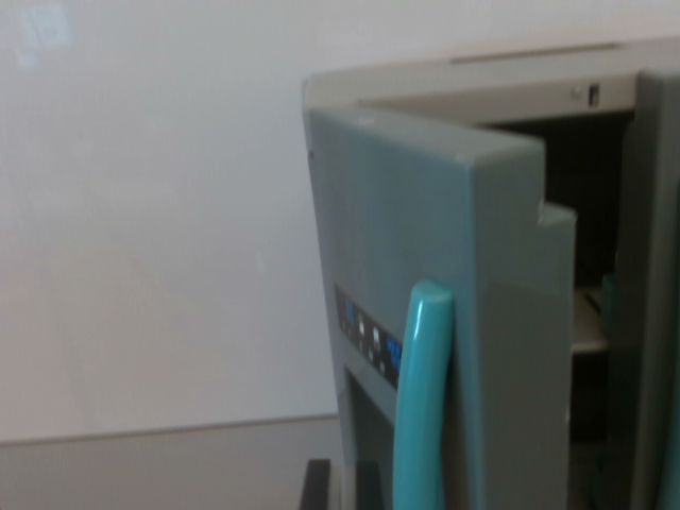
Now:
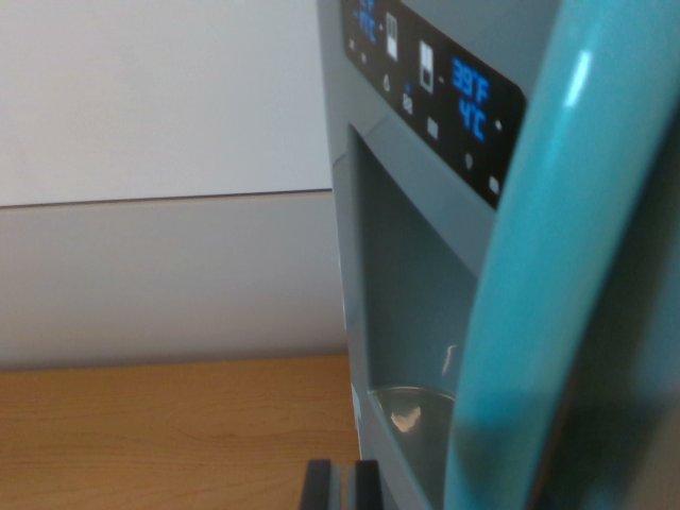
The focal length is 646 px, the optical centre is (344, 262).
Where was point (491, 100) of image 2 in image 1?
[399, 355]
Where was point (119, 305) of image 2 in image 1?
out of view
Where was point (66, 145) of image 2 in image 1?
[143, 389]
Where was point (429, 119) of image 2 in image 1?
[381, 364]
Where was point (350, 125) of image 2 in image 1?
[346, 370]
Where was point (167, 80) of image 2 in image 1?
[223, 339]
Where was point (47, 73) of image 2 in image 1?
[138, 338]
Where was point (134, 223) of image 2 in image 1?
[187, 450]
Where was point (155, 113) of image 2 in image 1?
[212, 363]
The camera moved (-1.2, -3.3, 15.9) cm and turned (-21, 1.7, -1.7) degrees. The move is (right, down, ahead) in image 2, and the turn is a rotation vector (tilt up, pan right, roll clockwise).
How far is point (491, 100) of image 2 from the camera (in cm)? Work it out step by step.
Match in image 1: (399, 355)
Lens distortion: small
Without the rotation = (399, 355) rotated by (21, -1.7, 1.7) degrees = (381, 117)
Parallax in x = 381 - 491 = -110 px
Pixels from centre = 381 - 344 = 37 px
Depth = (focal length · move right - pixels from centre · move ahead) / parallax = (646 · (-1.2) - 37 · 15.9) / (-110) = (-775.2 - 588.3) / (-110) = -1363.5 / (-110) = 12.4 cm
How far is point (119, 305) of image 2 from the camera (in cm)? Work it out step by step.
Match in image 1: out of view, so can't triangulate
Depth by eye ≈ 59.6 cm
